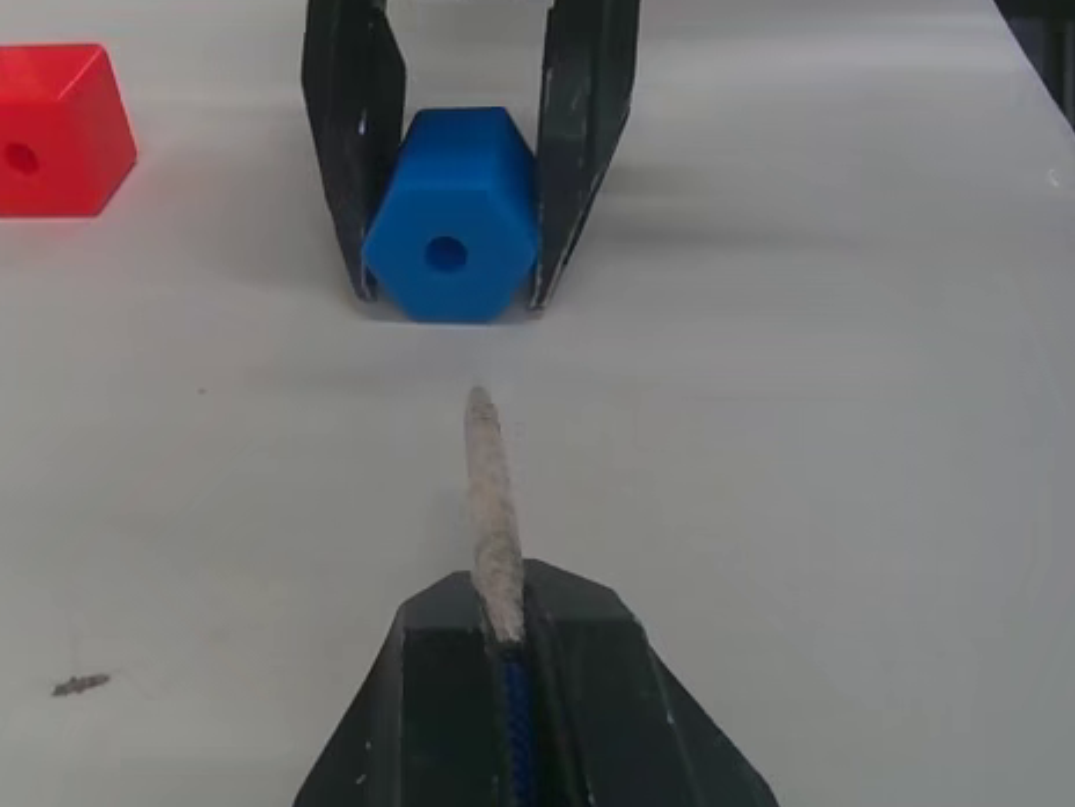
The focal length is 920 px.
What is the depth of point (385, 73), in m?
0.173
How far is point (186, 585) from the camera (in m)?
0.138
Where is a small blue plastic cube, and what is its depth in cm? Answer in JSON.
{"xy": [452, 216], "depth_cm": 15.6}
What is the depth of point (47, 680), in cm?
12.8
